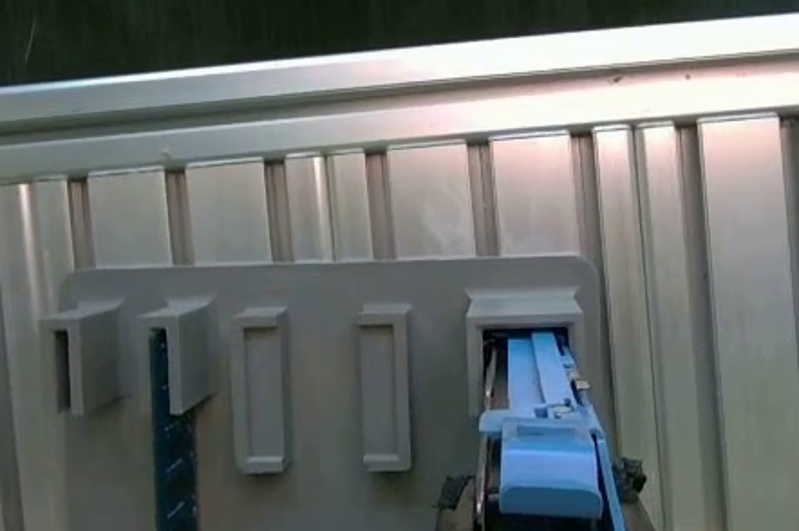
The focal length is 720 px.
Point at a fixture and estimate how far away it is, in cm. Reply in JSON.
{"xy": [385, 306], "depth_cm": 26.7}
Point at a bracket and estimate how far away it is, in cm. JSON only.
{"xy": [548, 486], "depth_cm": 11.5}
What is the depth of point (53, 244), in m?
0.28
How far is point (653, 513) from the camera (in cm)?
27.2
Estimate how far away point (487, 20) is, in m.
1.09
